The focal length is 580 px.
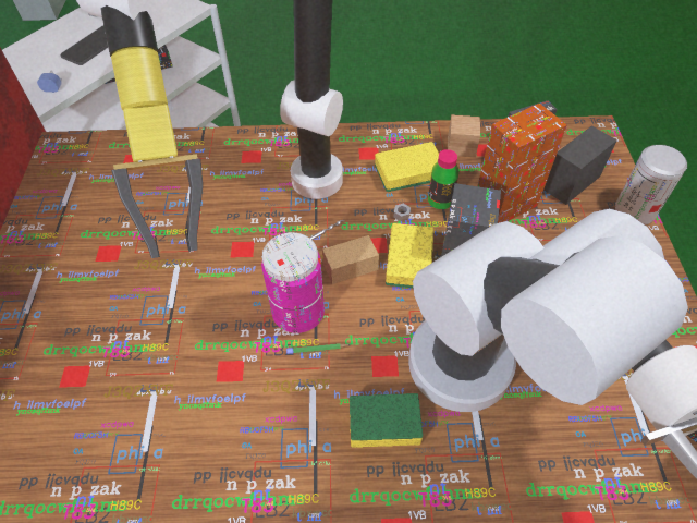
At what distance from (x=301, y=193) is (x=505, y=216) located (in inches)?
13.56

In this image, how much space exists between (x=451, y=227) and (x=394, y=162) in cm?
22.9

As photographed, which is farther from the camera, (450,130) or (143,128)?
(450,130)

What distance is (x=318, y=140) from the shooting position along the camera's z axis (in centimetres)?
92.3

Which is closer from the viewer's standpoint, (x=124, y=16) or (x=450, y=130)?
(x=124, y=16)

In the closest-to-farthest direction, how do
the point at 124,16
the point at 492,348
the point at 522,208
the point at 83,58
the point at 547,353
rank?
1. the point at 547,353
2. the point at 124,16
3. the point at 492,348
4. the point at 522,208
5. the point at 83,58

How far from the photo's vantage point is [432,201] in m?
0.983

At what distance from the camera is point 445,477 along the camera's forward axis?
2.372 feet

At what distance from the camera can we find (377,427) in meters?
0.731

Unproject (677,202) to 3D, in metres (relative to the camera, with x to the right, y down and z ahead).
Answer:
(1.160, -0.209, 2.057)

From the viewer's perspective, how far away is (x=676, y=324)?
1.692 ft

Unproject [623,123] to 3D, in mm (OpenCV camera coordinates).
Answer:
(1087, -545, 2310)

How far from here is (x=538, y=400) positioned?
0.783 m

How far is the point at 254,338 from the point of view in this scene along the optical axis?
2.768ft

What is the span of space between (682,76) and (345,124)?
6.699ft

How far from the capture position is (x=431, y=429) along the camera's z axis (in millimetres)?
760

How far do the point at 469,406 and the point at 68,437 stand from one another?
0.523 meters
